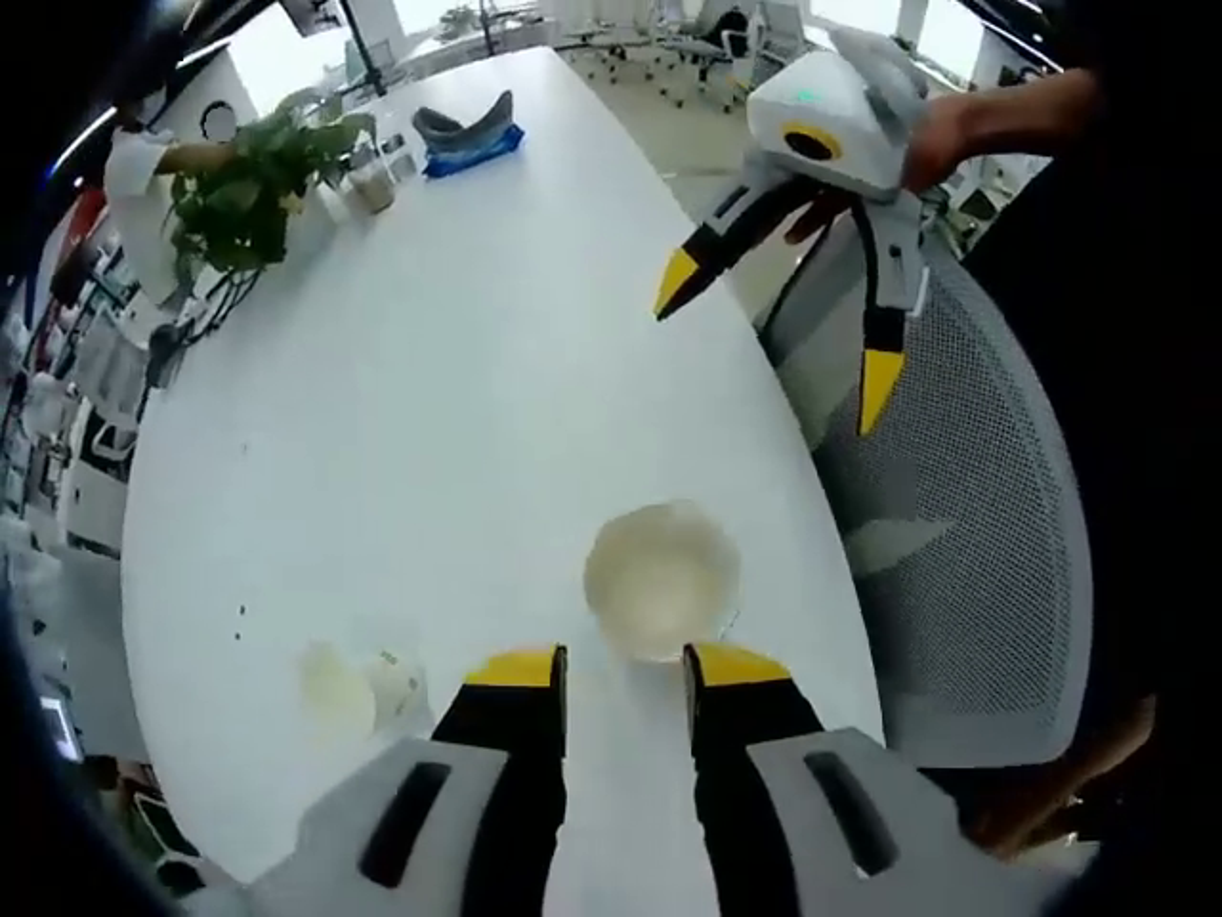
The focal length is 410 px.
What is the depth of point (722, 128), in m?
1.927
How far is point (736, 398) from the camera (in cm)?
33.1
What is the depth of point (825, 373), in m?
0.311
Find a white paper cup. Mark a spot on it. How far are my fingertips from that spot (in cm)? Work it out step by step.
Where the fingertips would meet: pixel (613, 612), depth ≈ 12.4 cm
White paper cup: pixel (663, 562), depth ≈ 18.9 cm
Ahead = object depth - fingertip depth = 18.9 - 12.4 = 6.5 cm
Right of the fingertips ≈ 2.3 cm
Down from the fingertips ≈ 0.0 cm
Straight-line distance = √(ahead² + right² + down²) = √(6.5² + 2.3² + 0.0²) = 6.9 cm
